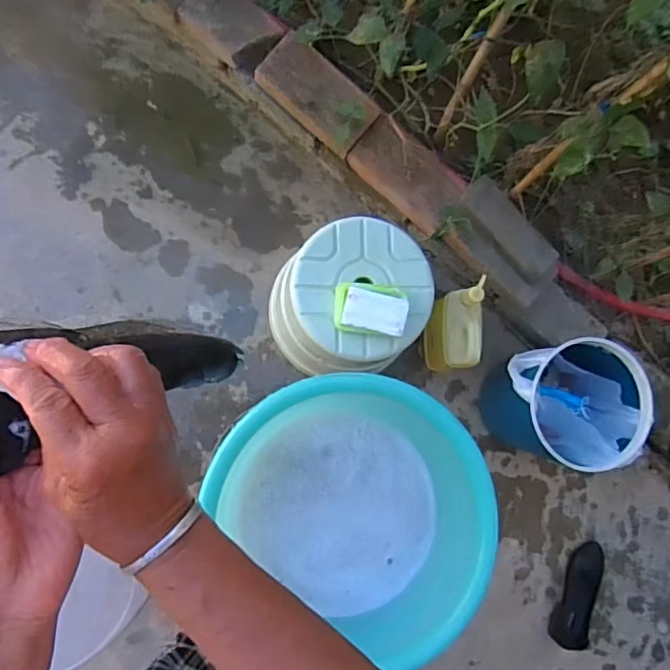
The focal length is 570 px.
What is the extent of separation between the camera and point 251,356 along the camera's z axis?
118.8 centimetres

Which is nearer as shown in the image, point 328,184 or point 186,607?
point 186,607

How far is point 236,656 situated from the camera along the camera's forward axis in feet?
1.00

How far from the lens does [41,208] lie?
3.803ft

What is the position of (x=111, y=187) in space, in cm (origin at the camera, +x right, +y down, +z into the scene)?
(-46.0, -30.1, 118.8)

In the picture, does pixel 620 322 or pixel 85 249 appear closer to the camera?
pixel 85 249

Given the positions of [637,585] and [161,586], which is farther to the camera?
[637,585]

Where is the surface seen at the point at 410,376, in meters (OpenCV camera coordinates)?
(0.166, 0.094, 1.251)

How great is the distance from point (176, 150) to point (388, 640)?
40.10 inches

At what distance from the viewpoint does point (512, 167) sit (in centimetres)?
120.6

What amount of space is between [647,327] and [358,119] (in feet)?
2.56

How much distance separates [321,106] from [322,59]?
81 mm

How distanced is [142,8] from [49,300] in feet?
2.04

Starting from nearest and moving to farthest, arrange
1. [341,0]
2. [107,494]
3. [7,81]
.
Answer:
[107,494] < [341,0] < [7,81]

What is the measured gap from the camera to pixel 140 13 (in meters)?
1.21

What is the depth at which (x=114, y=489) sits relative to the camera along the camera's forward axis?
29.0 cm

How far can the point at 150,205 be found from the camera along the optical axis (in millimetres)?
1196

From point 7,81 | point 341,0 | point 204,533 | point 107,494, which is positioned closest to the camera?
point 107,494

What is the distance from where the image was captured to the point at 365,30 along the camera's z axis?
1.02m

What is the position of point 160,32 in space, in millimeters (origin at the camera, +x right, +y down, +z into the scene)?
(-362, -624, 1221)

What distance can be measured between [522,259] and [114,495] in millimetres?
997

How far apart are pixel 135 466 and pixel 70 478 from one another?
0.106 feet

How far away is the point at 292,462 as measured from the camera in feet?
2.40
